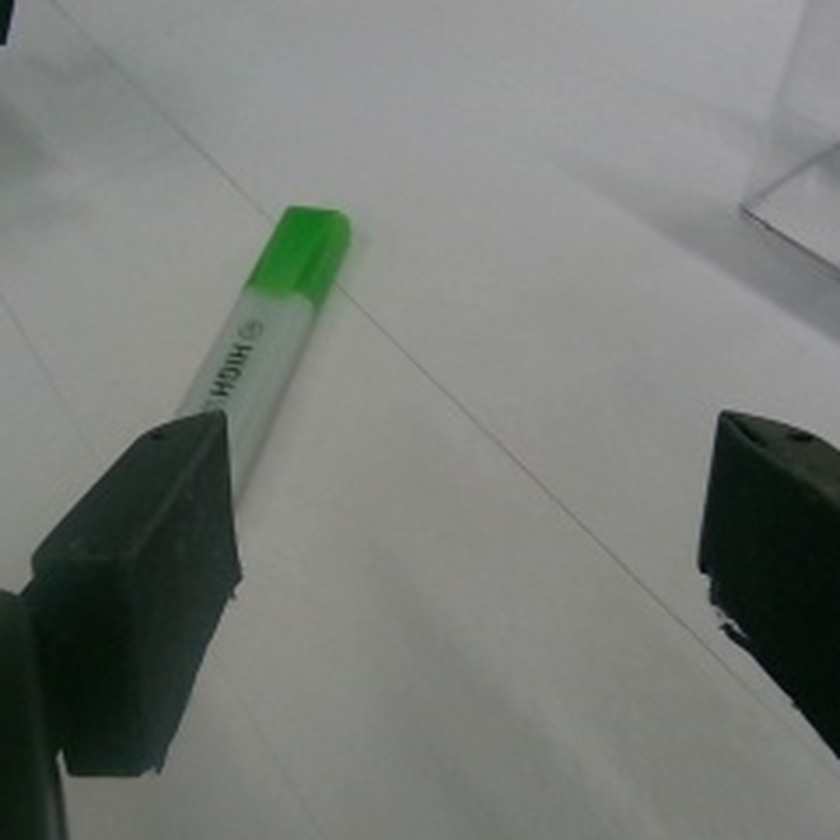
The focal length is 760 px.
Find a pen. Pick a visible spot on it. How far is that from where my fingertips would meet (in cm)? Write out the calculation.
Where the fingertips would meet: at (461, 463), depth ≈ 11.2 cm
Pen: at (264, 341), depth ≈ 22.1 cm
Forward = object depth - fingertip depth = 22.1 - 11.2 = 10.9 cm
Right of the fingertips ≈ -4.9 cm
Down from the fingertips ≈ -2.9 cm
Straight-line distance = sqrt(forward^2 + right^2 + down^2) = sqrt(10.9^2 + (-4.9)^2 + (-2.9)^2) = 12.3 cm
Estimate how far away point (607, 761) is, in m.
0.16
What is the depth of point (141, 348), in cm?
24.3
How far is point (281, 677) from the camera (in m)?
0.18
